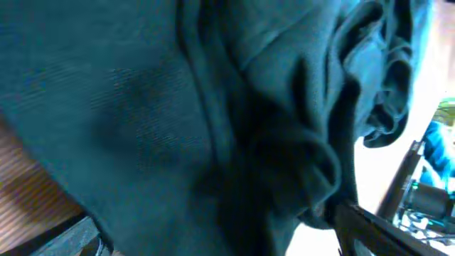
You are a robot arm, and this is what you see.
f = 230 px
Along the viewing direction, how far away is the black fabric at pixel x=190, y=107? A rough figure will do. Tell me briefly. Estimated at 4 inches.
image from the wrist: is it up or down to get on the black fabric at pixel x=190, y=107
Tell me briefly. The gripper should go up.
left or right of the gripper, the black fabric at pixel x=190, y=107? Tell me briefly. Confirmed: left.
